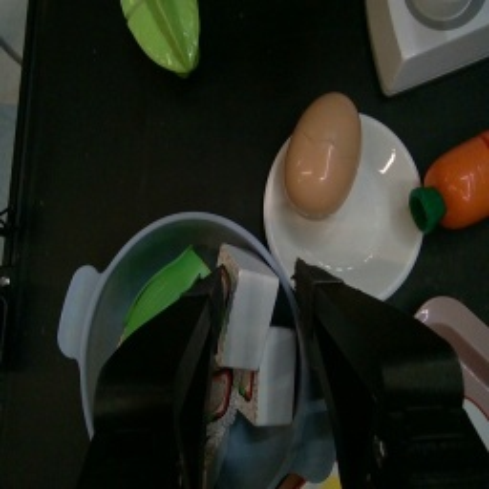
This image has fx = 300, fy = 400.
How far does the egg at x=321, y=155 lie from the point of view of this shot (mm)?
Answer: That's 165 millimeters.
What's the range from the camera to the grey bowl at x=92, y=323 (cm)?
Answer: 16 centimeters, roughly.
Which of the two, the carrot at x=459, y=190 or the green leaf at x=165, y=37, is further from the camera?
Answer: The green leaf is more distant.
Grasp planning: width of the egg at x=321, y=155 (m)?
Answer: Best guess: 0.04 meters.
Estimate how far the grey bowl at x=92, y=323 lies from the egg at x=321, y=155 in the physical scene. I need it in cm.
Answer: Just about 14 centimeters.
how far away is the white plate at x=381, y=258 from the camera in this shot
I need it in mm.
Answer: It's about 186 millimeters away.
